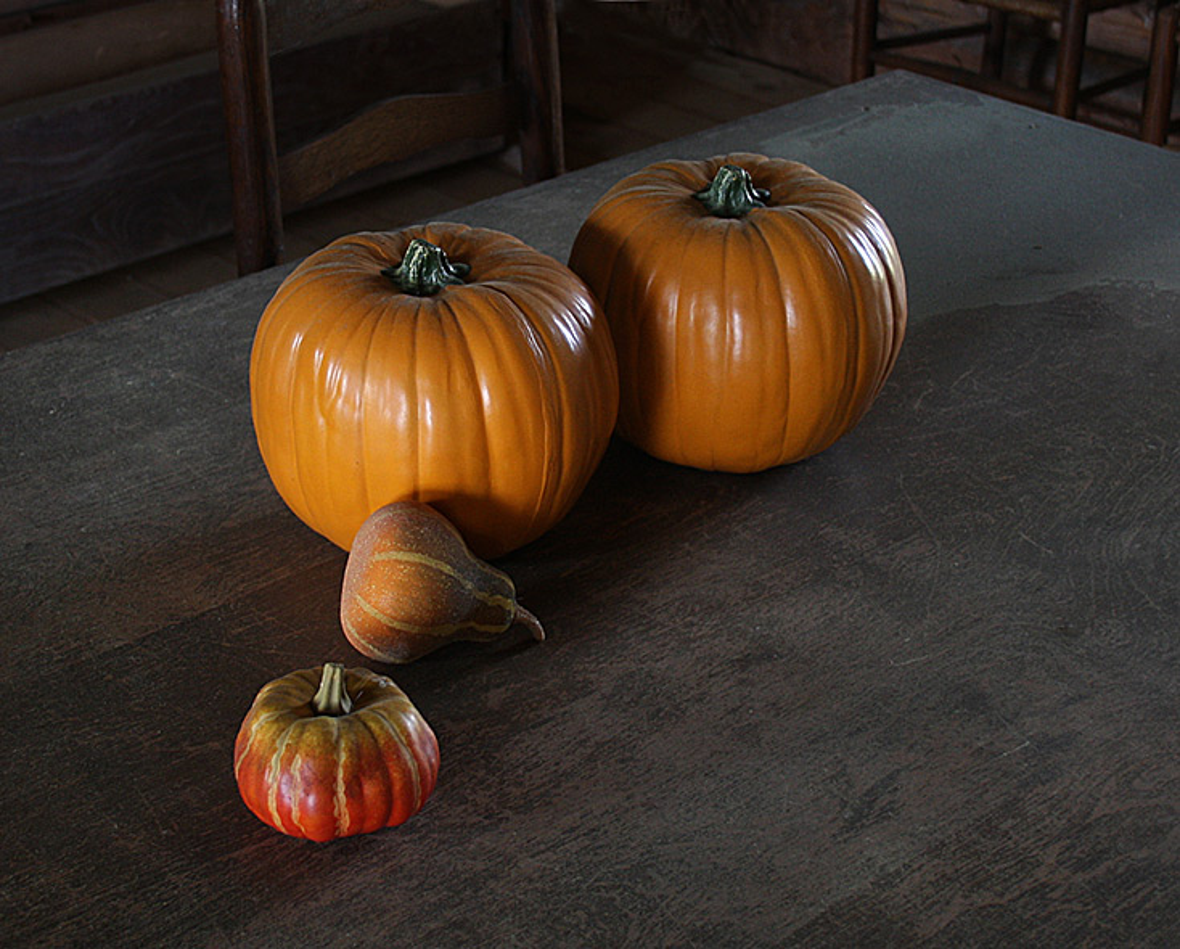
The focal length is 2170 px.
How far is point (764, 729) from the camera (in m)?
1.545
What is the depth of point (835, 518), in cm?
176.1
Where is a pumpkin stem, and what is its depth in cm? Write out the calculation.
Location: (426, 269)
Opposite edges: (381, 271), (470, 269)
Size in pixels = √((470 − 381)² + (271 − 269)²) = 89 px
Physical size ≈ 6.8 cm
Depth = focal length × physical size / size in pixels = 2170 × 6.8 / 89 = 165.8 cm
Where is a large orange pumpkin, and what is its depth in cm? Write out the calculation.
Location: (434, 385)
Opposite edges: (251, 372), (618, 394)
Size in pixels = √((618 − 251)² + (394 − 372)²) = 368 px
Physical size ≈ 28.0 cm
Depth = focal length × physical size / size in pixels = 2170 × 28.0 / 368 = 165.1 cm
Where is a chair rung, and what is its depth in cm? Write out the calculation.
Location: (965, 79)
Opposite edges: (873, 55), (1050, 103)
Size in pixels = √((1050 − 873)² + (103 − 55)²) = 183 px
Physical size ≈ 37.4 cm
Depth = focal length × physical size / size in pixels = 2170 × 37.4 / 183 = 443.5 cm
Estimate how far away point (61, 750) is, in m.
1.533
